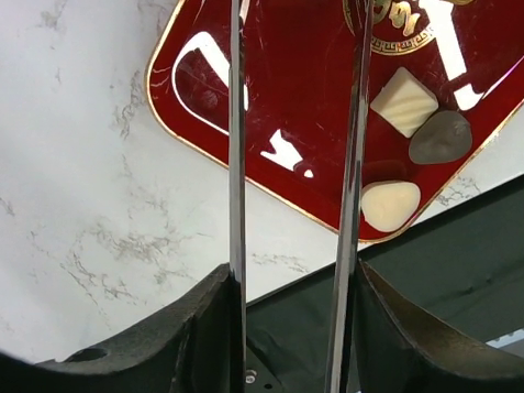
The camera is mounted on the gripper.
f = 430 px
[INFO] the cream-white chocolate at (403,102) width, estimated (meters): 0.028
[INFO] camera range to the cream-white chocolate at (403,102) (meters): 0.221
